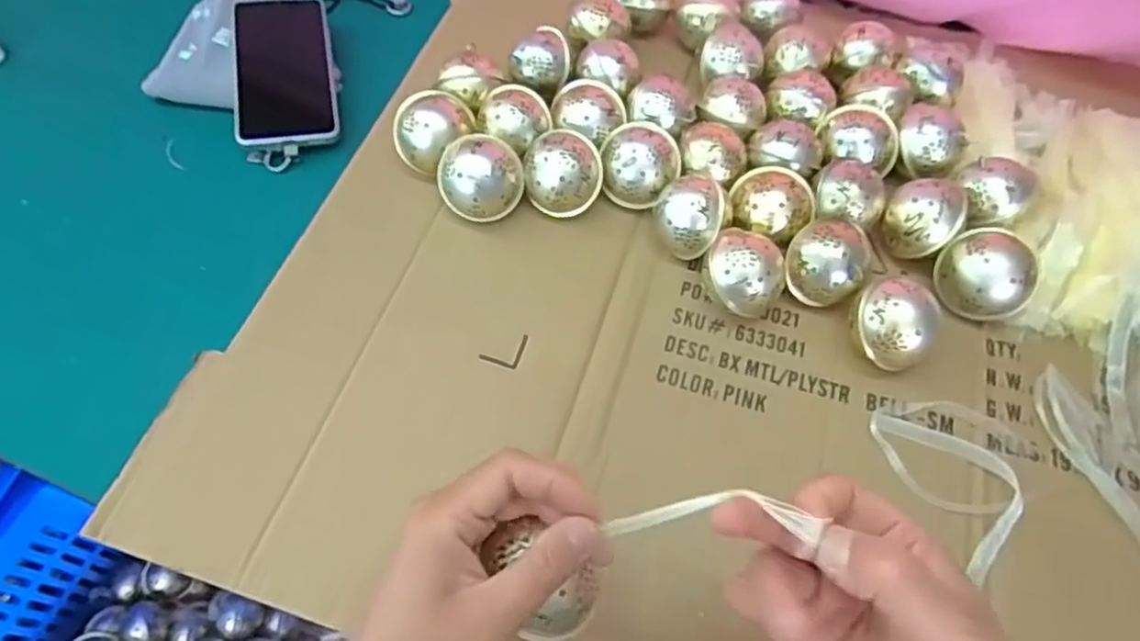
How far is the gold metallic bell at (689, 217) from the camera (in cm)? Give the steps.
Opposite edges: (689, 174), (689, 260)
Physical span ≈ 6.1 cm
Span in the image = 260 - 174 = 86 px
Focal length ≈ 700 px
Depth = focal length × physical span / span in the image = 700 × 6.1 / 86 = 49.7 cm
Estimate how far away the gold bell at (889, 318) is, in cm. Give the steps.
Opposite edges: (895, 276), (895, 372)
Physical span ≈ 6.2 cm
Span in the image = 372 - 276 = 96 px
Depth = focal length × physical span / span in the image = 700 × 6.2 / 96 = 45.2 cm
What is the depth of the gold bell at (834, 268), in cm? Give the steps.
Opposite edges: (825, 218), (825, 307)
Physical span ≈ 6.0 cm
Span in the image = 307 - 218 = 89 px
Depth = focal length × physical span / span in the image = 700 × 6.0 / 89 = 47.2 cm
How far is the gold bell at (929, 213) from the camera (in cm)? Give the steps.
Opposite edges: (882, 218), (966, 218)
Physical span ≈ 5.8 cm
Span in the image = 966 - 882 = 84 px
Depth = focal length × physical span / span in the image = 700 × 5.8 / 84 = 48.3 cm
